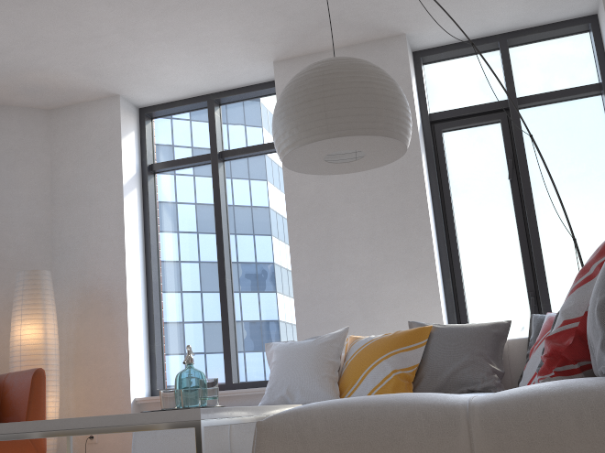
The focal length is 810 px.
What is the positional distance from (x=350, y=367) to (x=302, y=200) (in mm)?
1783

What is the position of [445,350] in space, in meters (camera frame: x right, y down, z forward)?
(0.73, 0.64, 4.27)

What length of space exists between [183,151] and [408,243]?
2168mm

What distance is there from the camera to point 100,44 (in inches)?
219

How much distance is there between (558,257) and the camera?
5.78 m

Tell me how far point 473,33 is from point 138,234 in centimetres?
297

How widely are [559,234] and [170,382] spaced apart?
10.2 ft

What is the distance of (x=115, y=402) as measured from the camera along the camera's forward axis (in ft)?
19.5

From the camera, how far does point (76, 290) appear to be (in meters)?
6.21

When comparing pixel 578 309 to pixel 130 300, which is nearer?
pixel 578 309

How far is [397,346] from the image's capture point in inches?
170

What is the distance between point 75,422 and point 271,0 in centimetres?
351

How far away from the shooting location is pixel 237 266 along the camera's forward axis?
6394 millimetres

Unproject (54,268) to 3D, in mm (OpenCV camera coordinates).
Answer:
(-1958, 334, 6299)

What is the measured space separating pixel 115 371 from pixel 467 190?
2911 millimetres

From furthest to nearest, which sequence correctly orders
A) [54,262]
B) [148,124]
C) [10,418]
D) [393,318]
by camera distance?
[148,124] > [54,262] > [393,318] > [10,418]

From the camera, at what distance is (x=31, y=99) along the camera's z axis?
20.9 feet

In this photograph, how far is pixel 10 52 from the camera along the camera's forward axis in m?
5.53

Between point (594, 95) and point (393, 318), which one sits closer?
point (393, 318)

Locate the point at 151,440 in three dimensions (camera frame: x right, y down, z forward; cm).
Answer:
(-72, 103, 387)

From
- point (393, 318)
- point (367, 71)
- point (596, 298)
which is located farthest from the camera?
point (393, 318)

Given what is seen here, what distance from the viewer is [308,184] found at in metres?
5.87
